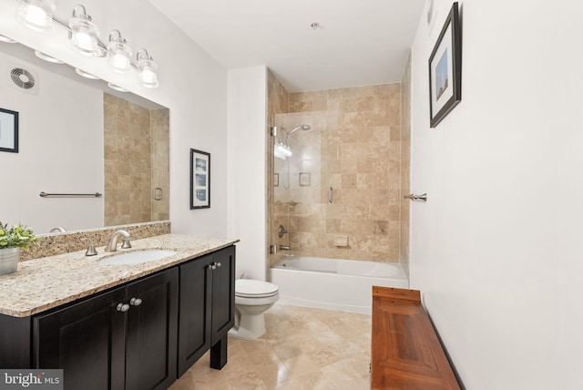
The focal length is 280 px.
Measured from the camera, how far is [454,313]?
116 cm

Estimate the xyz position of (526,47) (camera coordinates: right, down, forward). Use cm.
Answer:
(54, -34, 64)

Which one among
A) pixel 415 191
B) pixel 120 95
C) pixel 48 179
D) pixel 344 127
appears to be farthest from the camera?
pixel 344 127

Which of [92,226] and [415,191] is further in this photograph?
[415,191]

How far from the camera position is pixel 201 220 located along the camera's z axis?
269 cm

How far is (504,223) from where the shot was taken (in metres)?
0.74

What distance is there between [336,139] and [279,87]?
3.27ft

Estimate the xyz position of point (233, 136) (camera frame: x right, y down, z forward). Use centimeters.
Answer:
(-66, -67, 316)

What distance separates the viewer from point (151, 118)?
212 centimetres

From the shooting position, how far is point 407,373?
1.08m

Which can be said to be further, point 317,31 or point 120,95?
point 317,31

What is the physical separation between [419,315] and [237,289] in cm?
145

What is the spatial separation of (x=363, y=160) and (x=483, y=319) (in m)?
2.89

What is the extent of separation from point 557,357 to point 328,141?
316cm

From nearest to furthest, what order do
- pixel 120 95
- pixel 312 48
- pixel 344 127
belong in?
pixel 120 95
pixel 312 48
pixel 344 127

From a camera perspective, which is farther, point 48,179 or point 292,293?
point 292,293

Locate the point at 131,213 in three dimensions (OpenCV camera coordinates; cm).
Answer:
(-113, 13, 195)

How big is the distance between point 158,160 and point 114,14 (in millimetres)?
989

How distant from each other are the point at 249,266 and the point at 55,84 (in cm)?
231

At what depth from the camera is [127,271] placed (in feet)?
3.96

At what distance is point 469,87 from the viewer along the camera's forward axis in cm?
102

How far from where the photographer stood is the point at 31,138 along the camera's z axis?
1372mm

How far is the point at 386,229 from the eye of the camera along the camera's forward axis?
354cm
